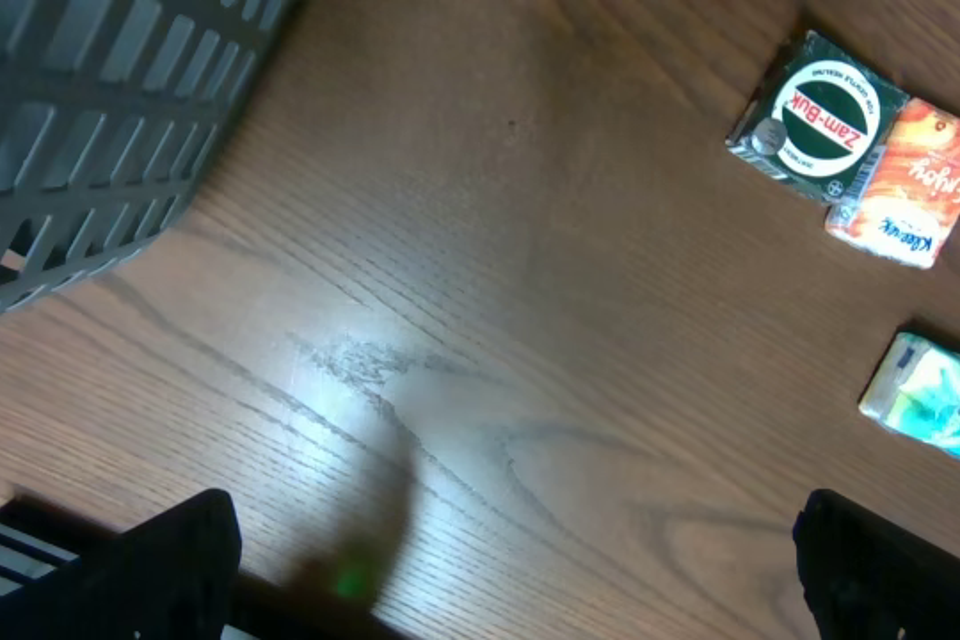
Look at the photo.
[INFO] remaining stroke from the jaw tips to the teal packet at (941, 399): 196 millimetres
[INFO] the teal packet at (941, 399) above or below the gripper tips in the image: Above
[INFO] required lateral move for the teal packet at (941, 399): Right
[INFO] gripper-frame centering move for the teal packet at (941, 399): Right by 238 millimetres, then down by 106 millimetres
